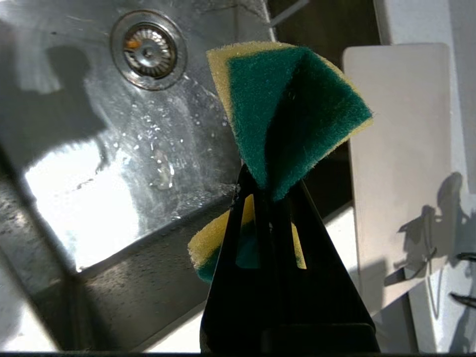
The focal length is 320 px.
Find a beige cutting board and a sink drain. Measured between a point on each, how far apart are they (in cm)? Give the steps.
Beige cutting board: at (398, 75), depth ~ 45.1 cm
Sink drain: at (147, 41), depth ~ 48.8 cm
Gap in the image plane ~ 36.8 cm
Depth gap = 48.8 - 45.1 = 3.7 cm
Total distance = sqrt(gap in the image plane**2 + depth gap**2) = sqrt(36.8**2 + 3.7**2) = 37.0 cm
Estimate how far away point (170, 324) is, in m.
0.322
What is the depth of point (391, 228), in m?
0.484
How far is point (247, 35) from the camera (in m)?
0.576
